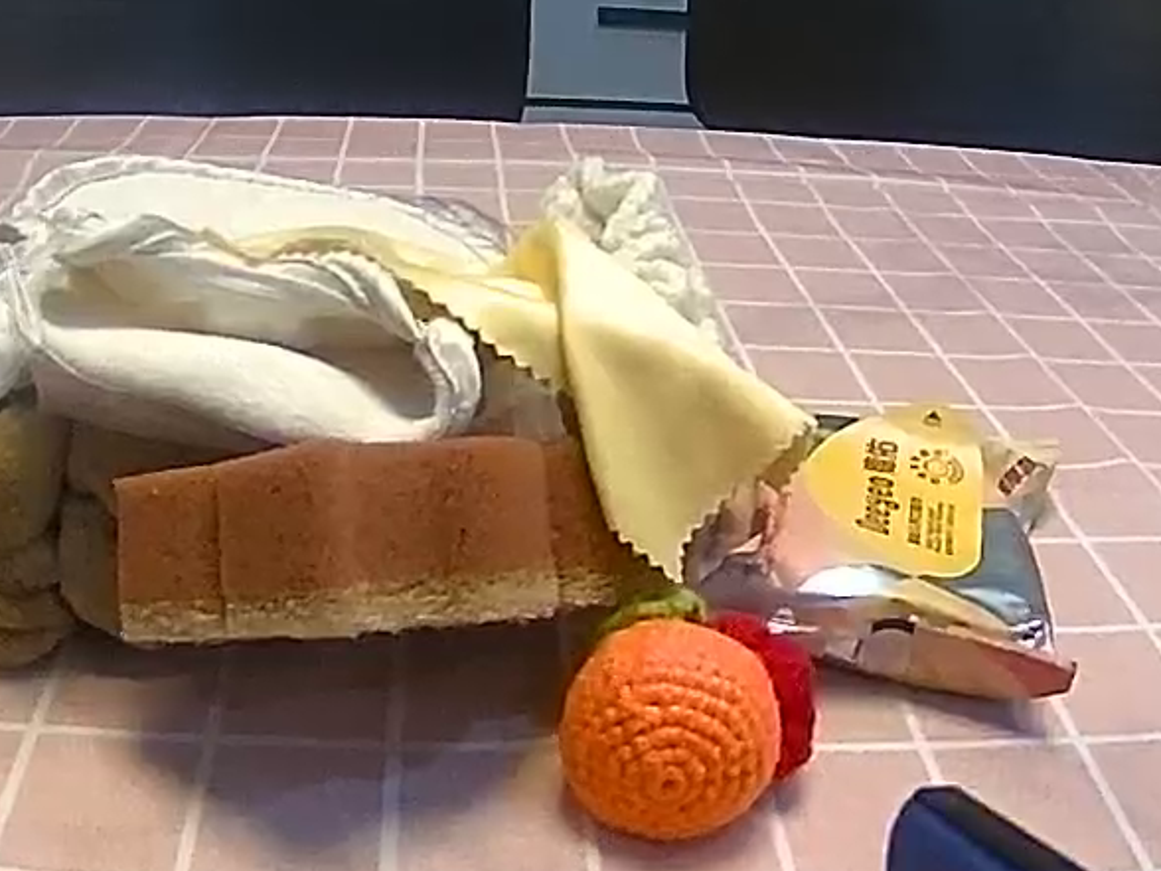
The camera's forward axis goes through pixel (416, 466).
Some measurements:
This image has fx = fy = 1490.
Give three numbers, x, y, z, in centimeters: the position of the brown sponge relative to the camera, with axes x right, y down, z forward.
(-0.9, 1.5, 24.9)

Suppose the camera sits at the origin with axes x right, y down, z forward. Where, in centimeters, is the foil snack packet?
(11.4, 3.0, 32.6)

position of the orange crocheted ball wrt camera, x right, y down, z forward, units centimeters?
(4.5, 5.2, 26.2)

